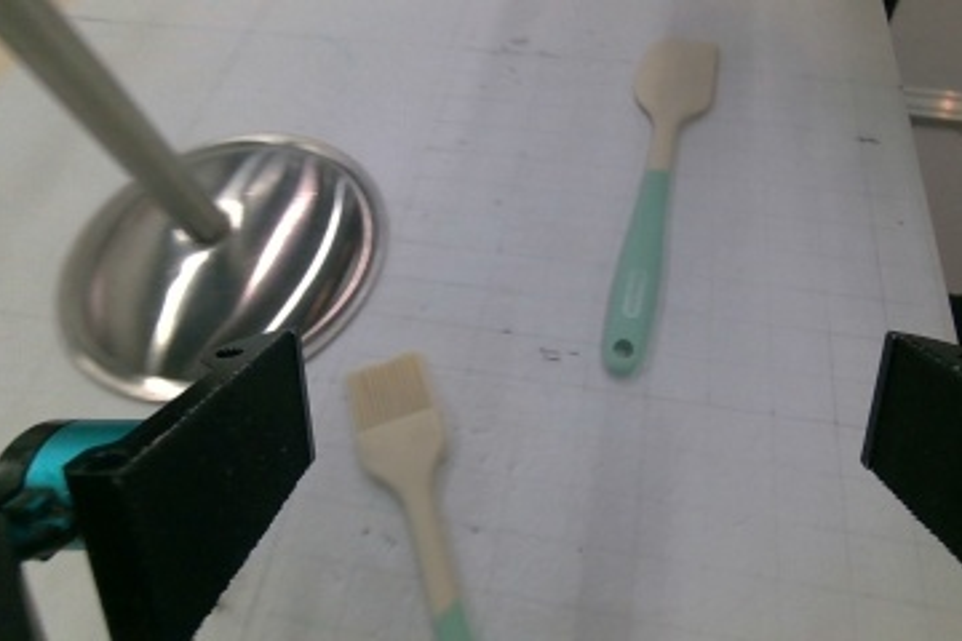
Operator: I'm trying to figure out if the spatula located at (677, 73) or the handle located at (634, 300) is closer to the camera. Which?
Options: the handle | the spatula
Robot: the handle
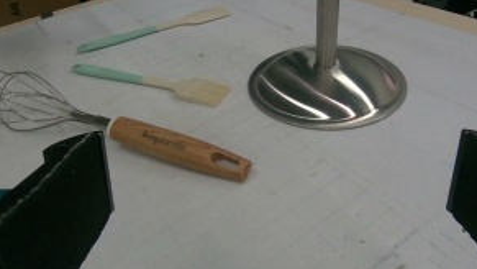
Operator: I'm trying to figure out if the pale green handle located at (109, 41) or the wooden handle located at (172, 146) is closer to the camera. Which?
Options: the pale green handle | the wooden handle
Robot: the wooden handle
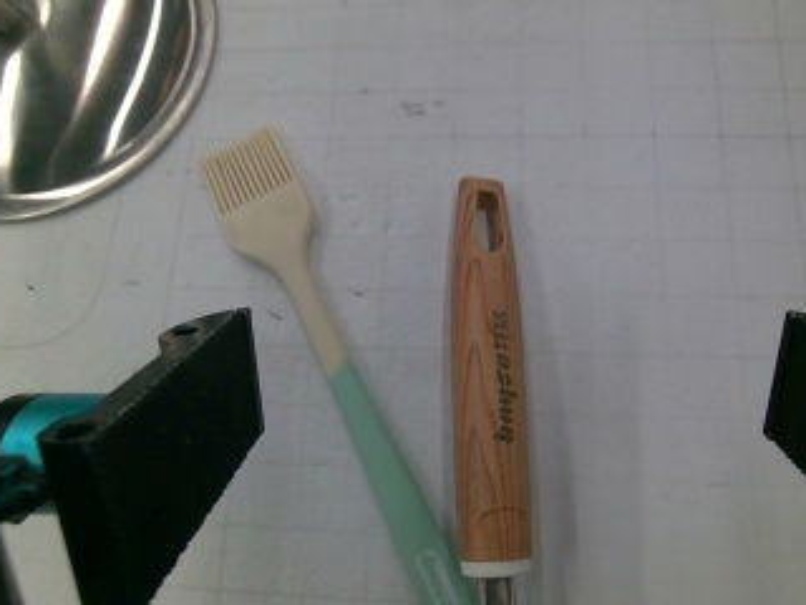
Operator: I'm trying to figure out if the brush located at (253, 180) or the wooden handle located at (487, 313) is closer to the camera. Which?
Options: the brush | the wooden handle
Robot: the wooden handle
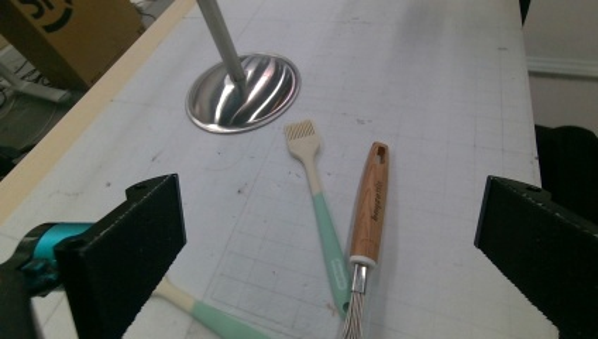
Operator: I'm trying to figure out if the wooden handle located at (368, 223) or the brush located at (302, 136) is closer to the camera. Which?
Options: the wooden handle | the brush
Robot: the wooden handle
